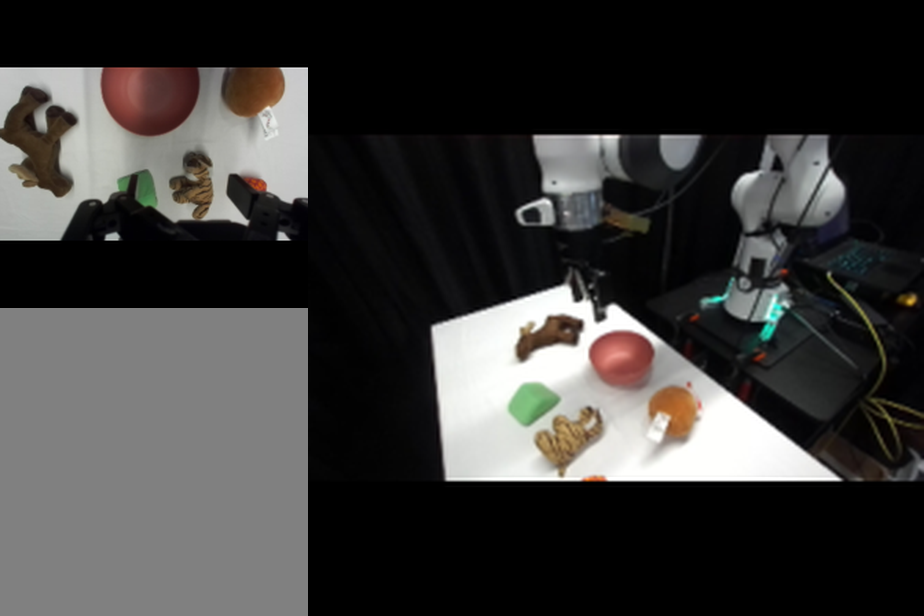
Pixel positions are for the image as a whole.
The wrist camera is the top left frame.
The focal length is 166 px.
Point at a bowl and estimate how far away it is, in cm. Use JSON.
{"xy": [150, 98], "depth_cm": 35.3}
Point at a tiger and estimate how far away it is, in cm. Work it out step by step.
Location: (193, 184)
Opposite edges: (169, 184), (212, 184)
Apparent size = 212 − 169 = 43 px
Physical size ≈ 9.7 cm
Distance from the camera = focal length × physical size / apparent size = 166 × 9.7 / 43 = 37.4 cm
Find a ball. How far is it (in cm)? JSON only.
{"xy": [256, 183], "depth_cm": 37.0}
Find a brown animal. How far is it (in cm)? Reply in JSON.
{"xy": [37, 140], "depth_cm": 33.6}
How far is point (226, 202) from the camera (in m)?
0.437
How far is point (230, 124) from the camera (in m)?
0.374
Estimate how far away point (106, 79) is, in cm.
30.3
